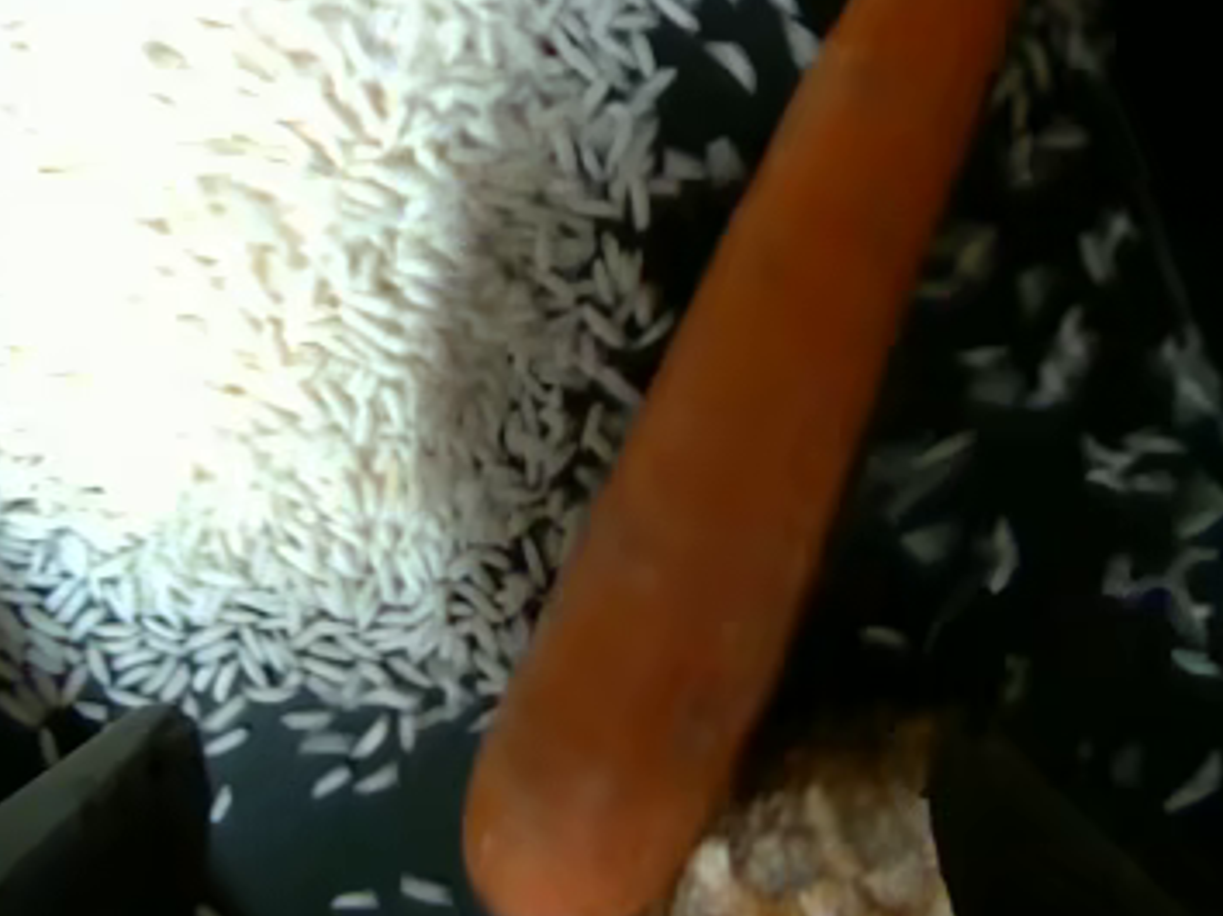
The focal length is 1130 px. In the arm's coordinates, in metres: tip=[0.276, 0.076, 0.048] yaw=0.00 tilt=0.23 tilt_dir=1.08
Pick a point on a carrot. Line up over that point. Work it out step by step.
Carrot: pixel (644, 682)
Where the gripper would land: (520, 514)
Error right in the picture: about 0.013 m
Error up in the picture: about -0.011 m
Picture right, in the arm's axes = (cos(yaw), sin(yaw)) = (cos(0.00), sin(0.00)) = (1.000, 0.000)
Picture up, in the arm's axes = (-sin(yaw), cos(yaw)) = (0.000, 1.000)
Move = error right * picture right + error up * picture up = 0.013 * (1.000, 0.000) + (-0.011) * (0.000, 1.000) = (0.013, -0.011) m
New position = tip + move = (0.276, 0.076) + (0.013, -0.011) = (0.289, 0.065) m
Distance to move = sqrt(0.013^2 + (-0.011)^2) = 0.017 m
Lined up before the move (within 0.02 m)? 0.017 < 0.02, so yes
